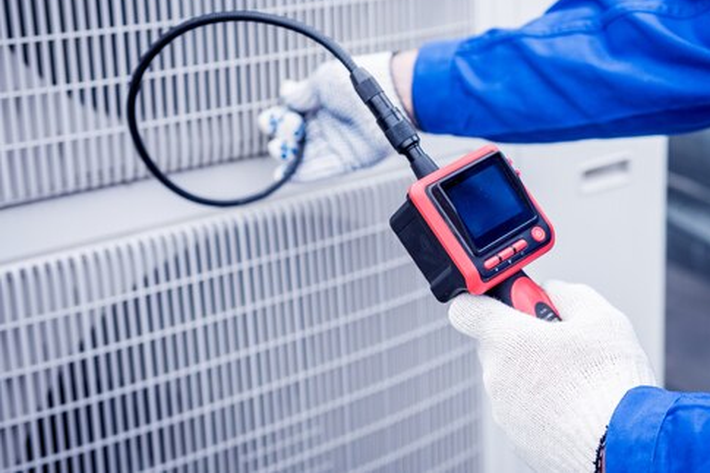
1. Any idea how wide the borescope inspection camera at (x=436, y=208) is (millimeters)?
86 millimeters.
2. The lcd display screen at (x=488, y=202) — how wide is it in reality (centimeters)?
5.2 centimeters.
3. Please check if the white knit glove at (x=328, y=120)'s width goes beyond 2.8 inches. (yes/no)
Yes.
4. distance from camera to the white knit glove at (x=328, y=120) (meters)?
1.239 meters.
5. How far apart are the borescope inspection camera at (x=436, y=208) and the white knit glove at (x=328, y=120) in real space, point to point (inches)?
8.0 inches.
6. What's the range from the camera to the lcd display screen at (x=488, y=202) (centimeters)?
109.8 centimeters.
